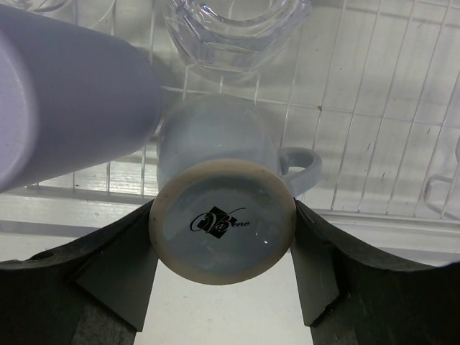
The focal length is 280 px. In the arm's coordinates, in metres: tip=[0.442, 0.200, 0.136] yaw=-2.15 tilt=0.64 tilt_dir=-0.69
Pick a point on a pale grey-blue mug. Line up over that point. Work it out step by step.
Pale grey-blue mug: at (223, 216)
Where the gripper would land: (225, 205)
Error right in the image ≈ -0.002 m
Error up in the image ≈ 0.007 m, after correcting for the viewing angle (in raw pixels, the point is below the landing spot)
Image right, in the arm's axes = (cos(yaw), sin(yaw)) = (cos(-2.15), sin(-2.15)) = (-0.547, -0.837)
Image up, in the arm's axes = (-sin(yaw), cos(yaw)) = (0.837, -0.547)
Move = error right × image right + error up × image up = -0.002 × (-0.547, -0.837) + 0.007 × (0.837, -0.547) = (0.007, -0.002) m
New position = tip + move = (0.442, 0.200) + (0.007, -0.002) = (0.449, 0.198) m
Distance to move = √(0.007² + (-0.002)²) = 0.007 m
Lined up before moving (within 0.02 m)? 0.007 < 0.02, so yes
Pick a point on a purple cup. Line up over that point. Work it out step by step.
Purple cup: at (65, 108)
Where the gripper would land: (225, 205)
Error right in the image ≈ -0.052 m
Error up in the image ≈ 0.052 m
Image right, in the arm's axes = (cos(yaw), sin(yaw)) = (cos(-2.15), sin(-2.15)) = (-0.547, -0.837)
Image up, in the arm's axes = (-sin(yaw), cos(yaw)) = (0.837, -0.547)
Move = error right × image right + error up × image up = -0.052 × (-0.547, -0.837) + 0.052 × (0.837, -0.547) = (0.072, 0.015) m
New position = tip + move = (0.442, 0.200) + (0.072, 0.015) = (0.514, 0.215) m
Distance to move = √(0.072² + 0.015²) = 0.074 m
Lined up before moving (within 0.02 m)? 0.074 ≥ 0.02, so no
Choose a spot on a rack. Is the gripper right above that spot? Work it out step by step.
Rack: at (381, 116)
Where the gripper would land: (225, 205)
Error right in the image ≈ 0.152 m
Error up in the image ≈ 0.040 m
Image right, in the arm's axes = (cos(yaw), sin(yaw)) = (cos(-2.15), sin(-2.15)) = (-0.547, -0.837)
Image up, in the arm's axes = (-sin(yaw), cos(yaw)) = (0.837, -0.547)
Move = error right × image right + error up × image up = 0.152 × (-0.547, -0.837) + 0.040 × (0.837, -0.547) = (-0.050, -0.149) m
New position = tip + move = (0.442, 0.200) + (-0.050, -0.149) = (0.392, 0.051) m
Distance to move = √((-0.050)² + (-0.149)²) = 0.157 m
Lined up (within 0.02 m)? 0.157 ≥ 0.02, so no
